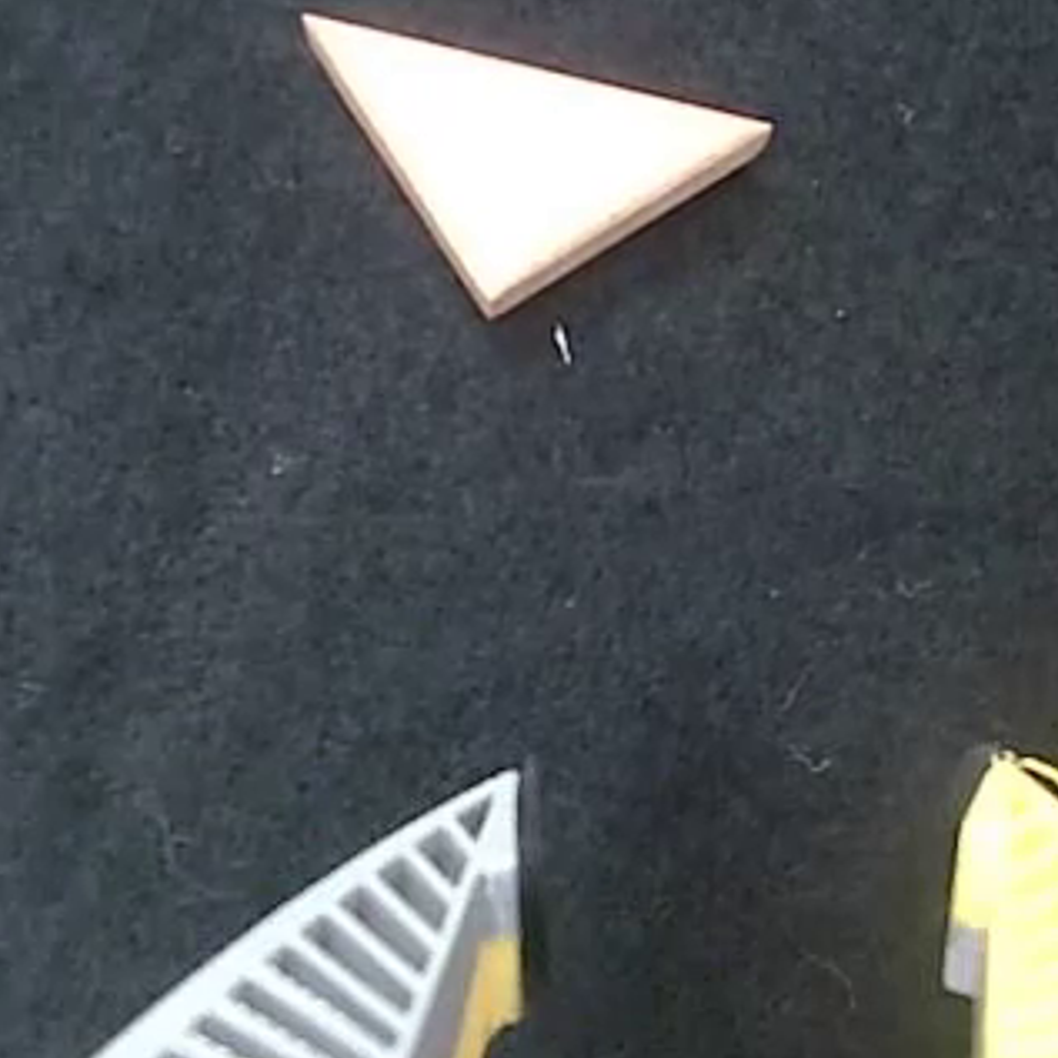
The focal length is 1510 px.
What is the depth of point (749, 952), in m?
0.156
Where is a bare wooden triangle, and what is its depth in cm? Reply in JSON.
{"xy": [535, 141], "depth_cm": 15.5}
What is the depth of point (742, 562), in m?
0.160
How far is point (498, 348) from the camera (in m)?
0.161
